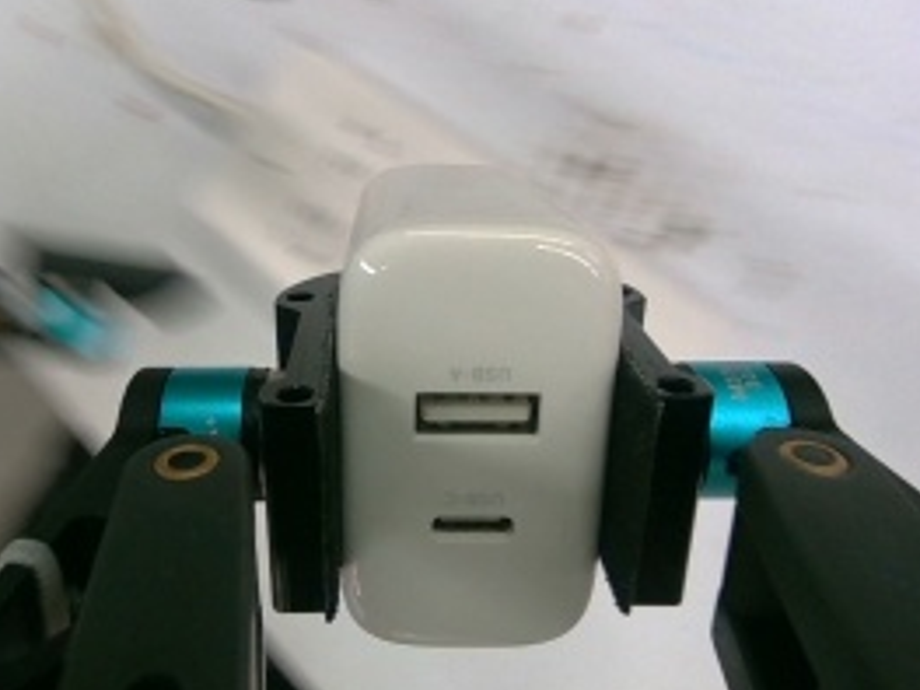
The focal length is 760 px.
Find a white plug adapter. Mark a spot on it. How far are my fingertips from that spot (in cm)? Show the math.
Where the fingertips would meet: at (432, 348), depth ≈ 11.2 cm
White plug adapter: at (480, 285), depth ≈ 8.0 cm
Forward = object depth - fingertip depth = 8.0 - 11.2 = -3.2 cm
Right of the fingertips ≈ 0.3 cm
Down from the fingertips ≈ -0.9 cm
Total distance = √(forward² + right² + down²) = √((-3.2)² + 0.3² + (-0.9)²) = 3.3 cm
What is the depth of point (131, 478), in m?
0.069
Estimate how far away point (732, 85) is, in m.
0.278
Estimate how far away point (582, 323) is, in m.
0.081
